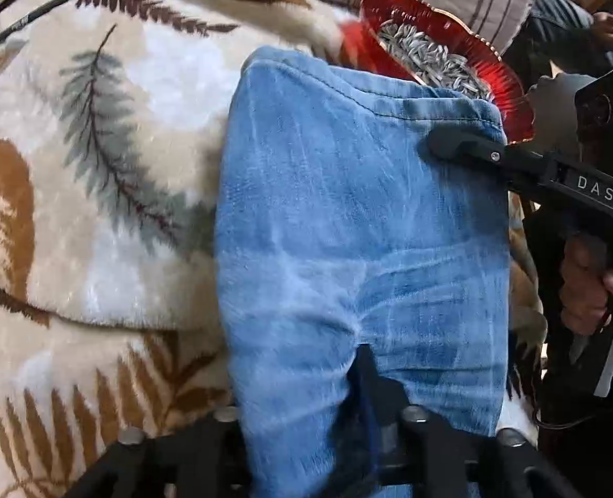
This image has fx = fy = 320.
**Where in the image do you see the leaf-print blanket, and how far from the camera (in cm)?**
(57, 204), 14.9cm

